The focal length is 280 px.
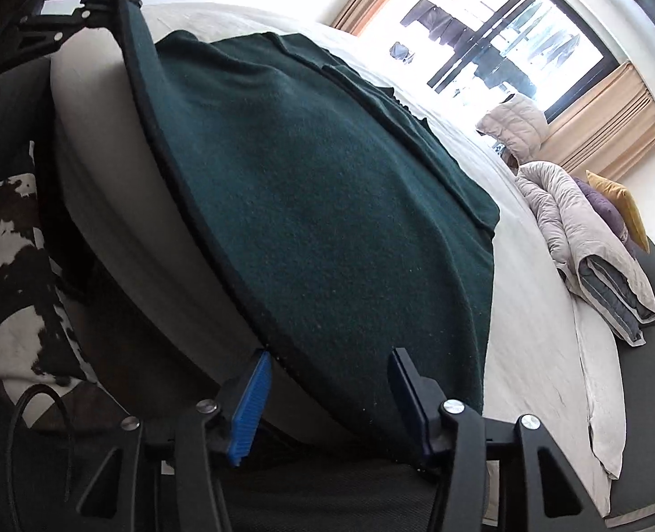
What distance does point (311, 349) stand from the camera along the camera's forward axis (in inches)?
4.13

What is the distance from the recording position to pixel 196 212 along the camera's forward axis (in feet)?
0.343

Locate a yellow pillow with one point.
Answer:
(620, 199)

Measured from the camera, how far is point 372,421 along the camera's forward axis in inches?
3.97

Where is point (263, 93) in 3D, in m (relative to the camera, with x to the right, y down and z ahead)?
(-0.047, -0.126, 0.168)

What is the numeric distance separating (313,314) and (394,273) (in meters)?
0.058

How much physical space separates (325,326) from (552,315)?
0.525 metres

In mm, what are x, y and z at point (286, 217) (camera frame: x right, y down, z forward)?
(-19, -23, 127)

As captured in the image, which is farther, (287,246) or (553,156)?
(553,156)

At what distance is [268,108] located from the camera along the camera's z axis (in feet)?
0.525

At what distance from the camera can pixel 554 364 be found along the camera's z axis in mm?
294

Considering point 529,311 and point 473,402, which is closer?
point 473,402

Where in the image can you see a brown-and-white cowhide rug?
(10,285)

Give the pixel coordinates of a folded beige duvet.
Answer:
(589,249)

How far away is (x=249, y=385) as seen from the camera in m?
0.077

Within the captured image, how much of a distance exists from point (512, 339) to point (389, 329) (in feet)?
0.658

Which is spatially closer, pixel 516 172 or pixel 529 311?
pixel 529 311

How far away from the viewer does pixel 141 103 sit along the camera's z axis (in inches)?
4.20

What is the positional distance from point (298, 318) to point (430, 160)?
25.6cm

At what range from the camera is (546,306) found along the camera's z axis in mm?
385
